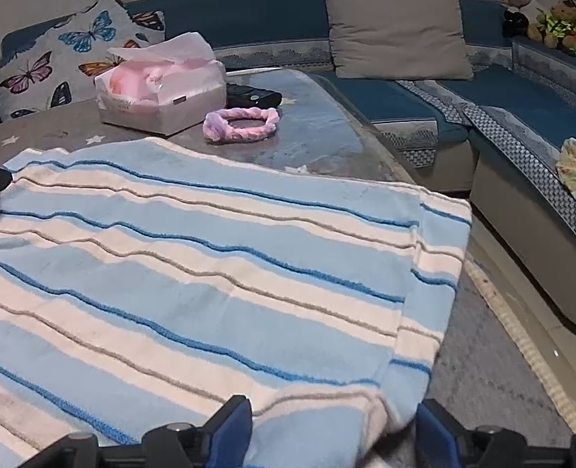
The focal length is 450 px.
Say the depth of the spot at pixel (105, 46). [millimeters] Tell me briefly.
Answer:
Estimated at 1411 millimeters.
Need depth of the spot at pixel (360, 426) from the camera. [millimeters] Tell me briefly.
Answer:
Maybe 132 millimeters.
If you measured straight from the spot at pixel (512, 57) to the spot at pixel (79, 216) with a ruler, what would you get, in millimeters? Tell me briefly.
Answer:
It comes to 2165 millimeters.
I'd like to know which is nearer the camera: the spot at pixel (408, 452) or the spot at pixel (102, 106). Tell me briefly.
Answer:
That would be the spot at pixel (408, 452).
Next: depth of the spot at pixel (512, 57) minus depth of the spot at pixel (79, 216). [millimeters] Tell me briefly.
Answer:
1579 millimeters more distance.
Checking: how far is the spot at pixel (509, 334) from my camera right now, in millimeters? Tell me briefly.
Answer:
Looks like 202 millimeters.
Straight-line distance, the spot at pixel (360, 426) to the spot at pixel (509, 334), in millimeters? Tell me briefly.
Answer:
113 millimeters or so.
